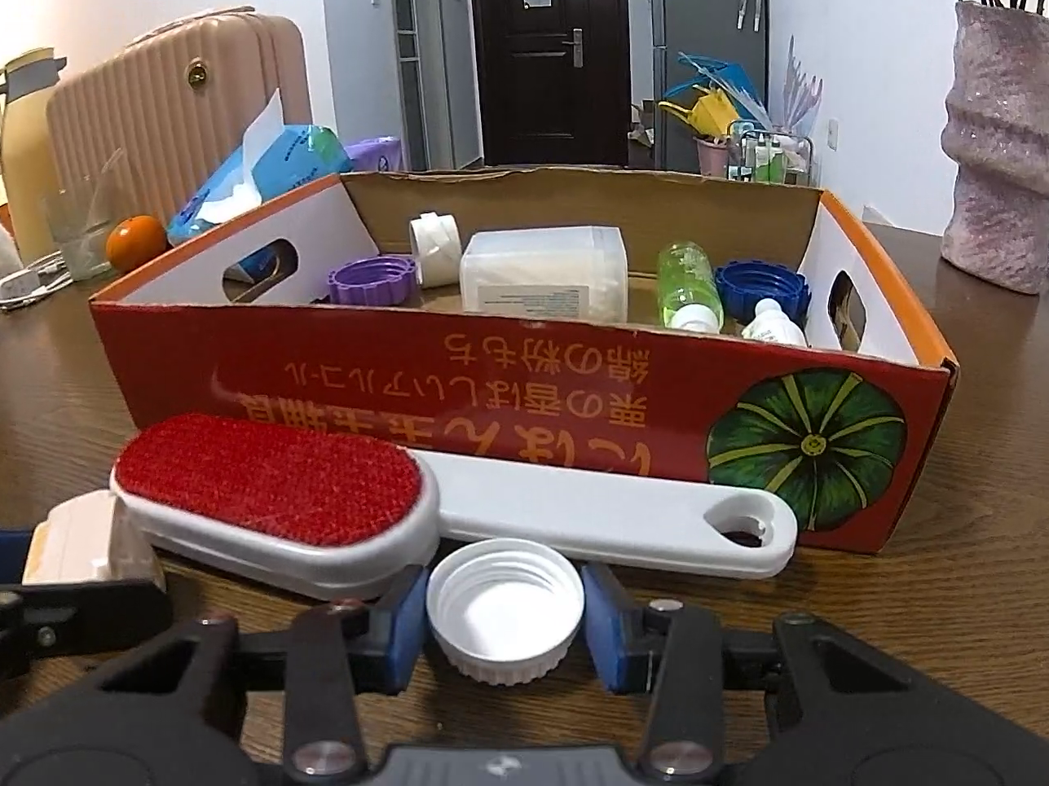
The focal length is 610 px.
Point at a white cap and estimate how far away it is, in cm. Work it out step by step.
Position in the image: (504, 612)
Edges: (485, 682), (520, 539)
Size in the image = √((520 - 485)² + (682 - 539)²) = 147 px
Actual size ≈ 3.6 cm
Depth = focal length · actual size / size in the image = 610 · 3.6 / 147 = 14.9 cm
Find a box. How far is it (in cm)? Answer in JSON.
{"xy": [504, 388], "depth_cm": 17.6}
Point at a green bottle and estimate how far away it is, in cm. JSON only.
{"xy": [688, 282], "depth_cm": 28.2}
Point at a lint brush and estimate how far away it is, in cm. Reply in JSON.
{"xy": [358, 502], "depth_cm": 17.0}
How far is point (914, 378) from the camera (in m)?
0.14
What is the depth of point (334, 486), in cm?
17.6
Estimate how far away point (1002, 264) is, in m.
0.36
